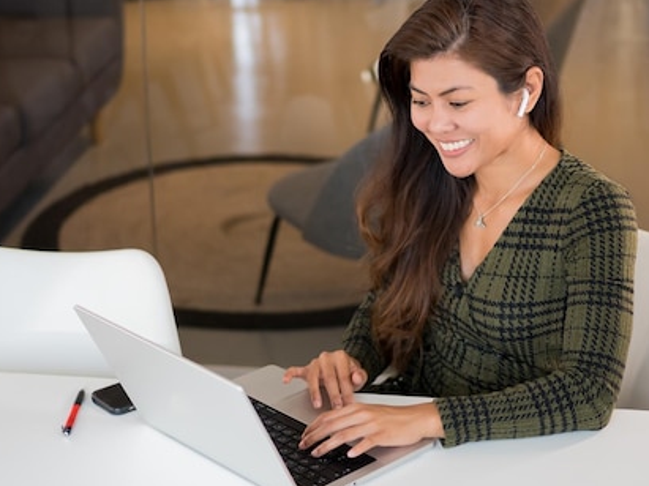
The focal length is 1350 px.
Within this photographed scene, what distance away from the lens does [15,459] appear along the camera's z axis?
1.90 meters

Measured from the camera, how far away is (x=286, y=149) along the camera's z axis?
12.4 ft

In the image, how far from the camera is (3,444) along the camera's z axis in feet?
6.40

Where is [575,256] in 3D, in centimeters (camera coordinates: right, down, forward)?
(38, 2, 207)

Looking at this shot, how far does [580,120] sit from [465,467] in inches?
75.3

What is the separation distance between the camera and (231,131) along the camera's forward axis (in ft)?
12.4

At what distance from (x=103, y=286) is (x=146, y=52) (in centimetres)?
143

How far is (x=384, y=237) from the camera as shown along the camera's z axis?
236 centimetres

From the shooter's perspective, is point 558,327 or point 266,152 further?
point 266,152

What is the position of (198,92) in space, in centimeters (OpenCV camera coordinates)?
(-35, -42, 376)

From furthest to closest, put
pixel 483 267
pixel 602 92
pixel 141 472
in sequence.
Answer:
pixel 602 92 > pixel 483 267 > pixel 141 472

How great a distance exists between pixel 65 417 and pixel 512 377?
28.3 inches

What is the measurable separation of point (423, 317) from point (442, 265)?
0.31 ft

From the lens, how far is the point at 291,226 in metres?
3.84

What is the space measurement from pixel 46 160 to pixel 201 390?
7.45ft

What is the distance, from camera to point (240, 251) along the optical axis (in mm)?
3875

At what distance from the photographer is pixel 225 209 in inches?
151

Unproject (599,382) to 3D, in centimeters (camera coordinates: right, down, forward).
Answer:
(40, 20, 195)

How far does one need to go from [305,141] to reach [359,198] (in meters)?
1.38

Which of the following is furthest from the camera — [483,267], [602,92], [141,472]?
[602,92]

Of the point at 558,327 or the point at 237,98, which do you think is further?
the point at 237,98

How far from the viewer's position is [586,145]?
3601 millimetres

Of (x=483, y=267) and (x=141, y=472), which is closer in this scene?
(x=141, y=472)
